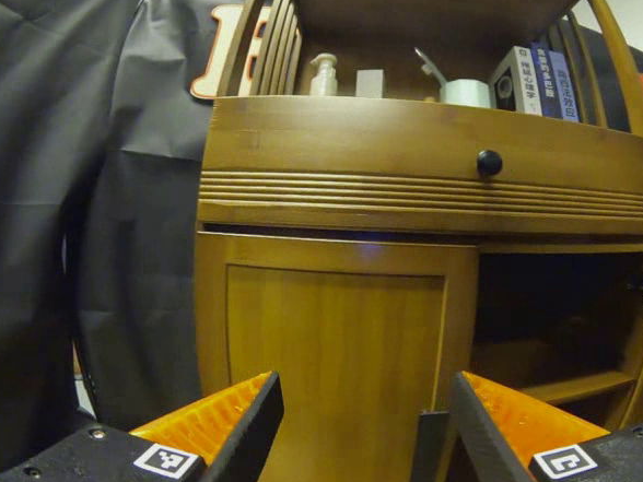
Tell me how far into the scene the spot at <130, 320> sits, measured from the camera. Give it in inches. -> 26.0 inches
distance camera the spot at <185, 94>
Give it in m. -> 0.707 meters
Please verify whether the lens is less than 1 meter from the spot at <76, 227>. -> Yes
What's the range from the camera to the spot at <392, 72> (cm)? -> 61.4 centimeters
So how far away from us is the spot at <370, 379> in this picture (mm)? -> 314 millimeters
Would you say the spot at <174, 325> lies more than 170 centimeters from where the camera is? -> No
